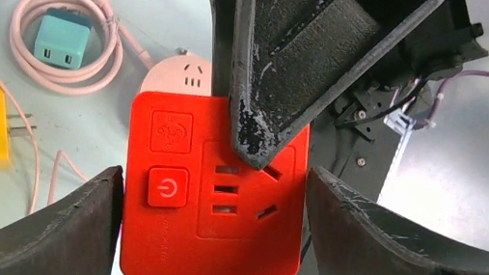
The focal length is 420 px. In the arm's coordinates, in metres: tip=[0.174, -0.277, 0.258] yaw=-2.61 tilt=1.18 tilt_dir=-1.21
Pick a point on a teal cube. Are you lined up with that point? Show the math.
Teal cube: at (62, 43)
Spot straight below the gripper: (215, 174)
Gap right in the picture: about -0.058 m
Gap up in the picture: about 0.140 m
Picture right, in the arm's axes = (cos(yaw), sin(yaw)) = (cos(-2.61), sin(-2.61)) = (-0.862, -0.507)
Picture up, in the arm's axes = (-sin(yaw), cos(yaw)) = (0.507, -0.862)
Move = gap right * picture right + gap up * picture up = -0.058 * (-0.862, -0.507) + 0.140 * (0.507, -0.862) = (0.121, -0.091) m
Goal = tip + move = (0.174, -0.277) + (0.121, -0.091) = (0.295, -0.368) m
Distance to move = sqrt(0.121^2 + (-0.091)^2) = 0.151 m
Lined up (within 0.02 m)? 0.151 >= 0.02, so no
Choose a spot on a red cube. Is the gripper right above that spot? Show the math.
Red cube: at (194, 246)
Spot straight below the gripper: (215, 174)
Gap right in the picture: about -0.011 m
Gap up in the picture: about -0.025 m
Picture right, in the arm's axes = (cos(yaw), sin(yaw)) = (cos(-2.61), sin(-2.61)) = (-0.862, -0.507)
Picture up, in the arm's axes = (-sin(yaw), cos(yaw)) = (0.507, -0.862)
Move = gap right * picture right + gap up * picture up = -0.011 * (-0.862, -0.507) + (-0.025) * (0.507, -0.862) = (-0.003, 0.027) m
Goal = tip + move = (0.174, -0.277) + (-0.003, 0.027) = (0.171, -0.250) m
Distance to move = sqrt((-0.003)^2 + 0.027^2) = 0.027 m
Lined up (within 0.02 m)? 0.027 >= 0.02, so no
